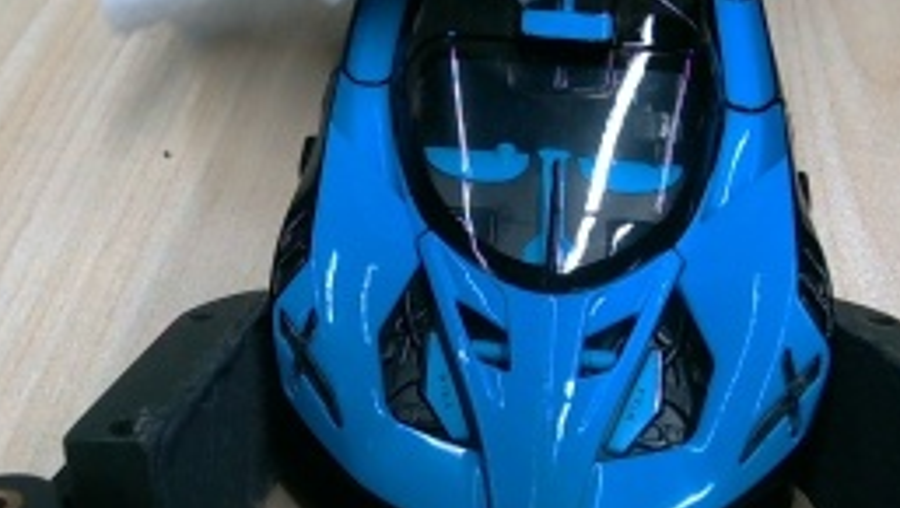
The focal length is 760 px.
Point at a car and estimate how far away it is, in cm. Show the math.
Location: (551, 299)
Edges: (274, 322), (812, 232)
Size in the image = √((812 − 274)² + (322 − 232)²) = 545 px
Real size ≈ 6.0 cm
Distance = focal length × real size ÷ size in the image = 760 × 6.0 ÷ 545 = 8.4 cm
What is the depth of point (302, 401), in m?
0.081
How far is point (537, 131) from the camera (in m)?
0.089
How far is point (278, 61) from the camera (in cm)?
14.1
